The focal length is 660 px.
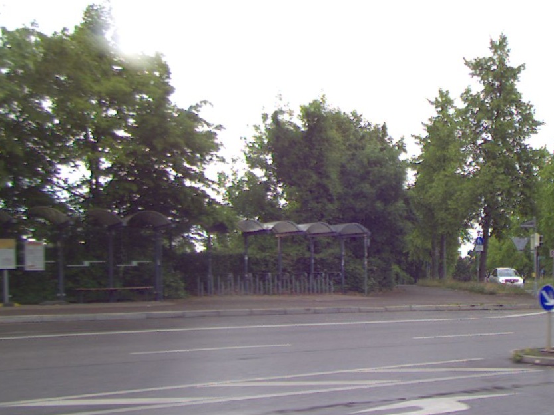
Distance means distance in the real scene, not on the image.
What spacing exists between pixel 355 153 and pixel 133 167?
11627 millimetres

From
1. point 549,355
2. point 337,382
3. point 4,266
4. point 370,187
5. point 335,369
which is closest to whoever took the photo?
point 337,382

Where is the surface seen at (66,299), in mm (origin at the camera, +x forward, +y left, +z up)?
(19952, 6209, -2670)

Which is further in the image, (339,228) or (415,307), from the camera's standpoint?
(339,228)

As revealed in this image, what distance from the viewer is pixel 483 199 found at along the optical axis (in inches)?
1356

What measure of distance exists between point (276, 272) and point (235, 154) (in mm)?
6728

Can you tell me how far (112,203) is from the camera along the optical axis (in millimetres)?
22602

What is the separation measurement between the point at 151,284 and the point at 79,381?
14737 millimetres

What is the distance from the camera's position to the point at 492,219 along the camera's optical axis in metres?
35.0

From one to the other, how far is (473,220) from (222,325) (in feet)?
73.2

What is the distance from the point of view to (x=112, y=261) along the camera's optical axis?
22622 mm

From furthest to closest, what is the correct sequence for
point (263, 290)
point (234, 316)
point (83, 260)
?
point (263, 290) → point (83, 260) → point (234, 316)

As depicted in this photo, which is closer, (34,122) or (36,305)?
(36,305)

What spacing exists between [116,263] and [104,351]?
12.6m

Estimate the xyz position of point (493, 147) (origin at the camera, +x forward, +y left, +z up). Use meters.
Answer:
(33.44, -11.22, 2.98)

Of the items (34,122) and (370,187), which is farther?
(370,187)

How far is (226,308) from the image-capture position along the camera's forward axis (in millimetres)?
18721

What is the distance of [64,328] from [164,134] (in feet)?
27.4

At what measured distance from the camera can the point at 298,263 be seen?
27.2 m

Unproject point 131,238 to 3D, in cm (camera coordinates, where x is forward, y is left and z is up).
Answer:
(2320, 498, -105)

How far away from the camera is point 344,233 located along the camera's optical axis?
98.8 feet

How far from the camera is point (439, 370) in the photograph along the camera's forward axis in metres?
8.59

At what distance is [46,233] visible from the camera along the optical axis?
21.6m
